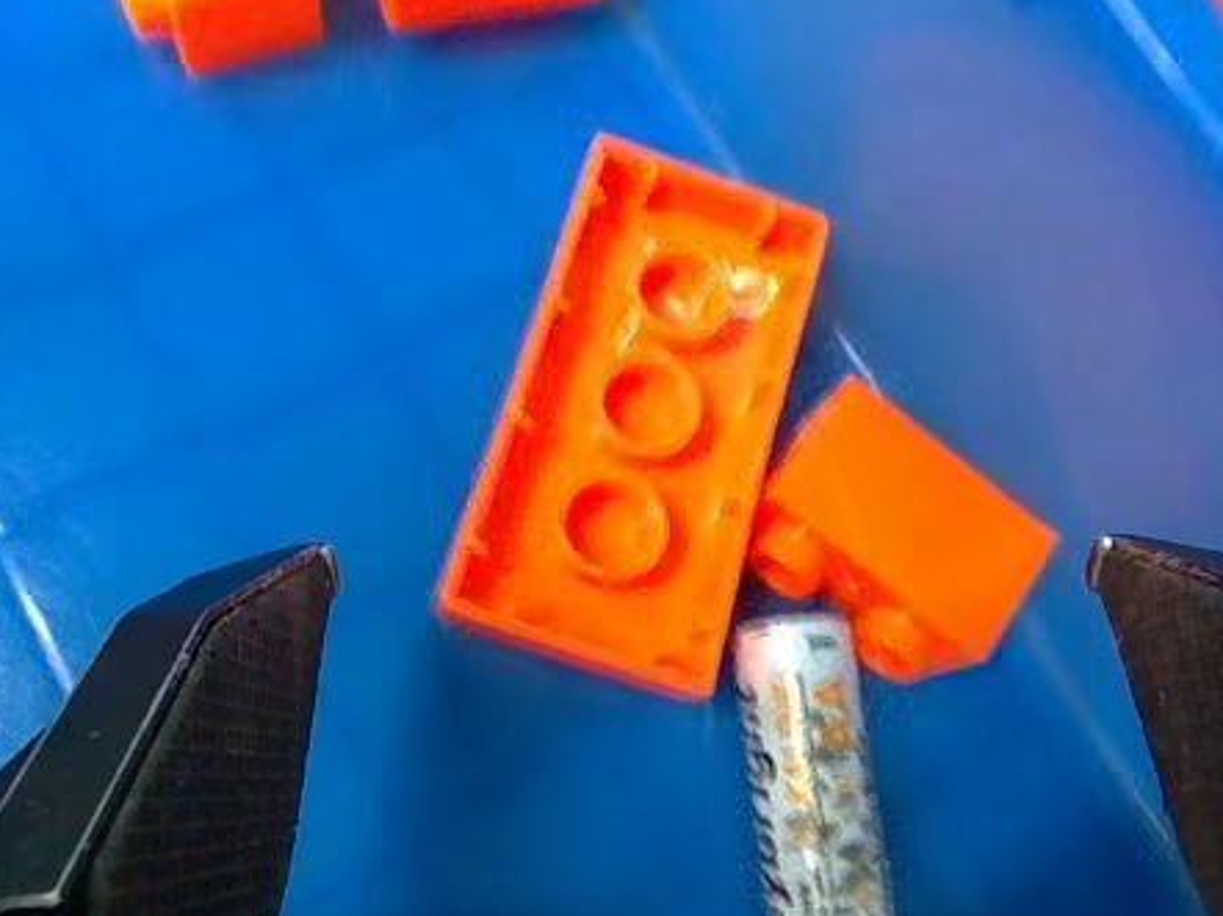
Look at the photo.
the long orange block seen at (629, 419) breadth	3.0 centimetres
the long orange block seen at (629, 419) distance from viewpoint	12.5 centimetres
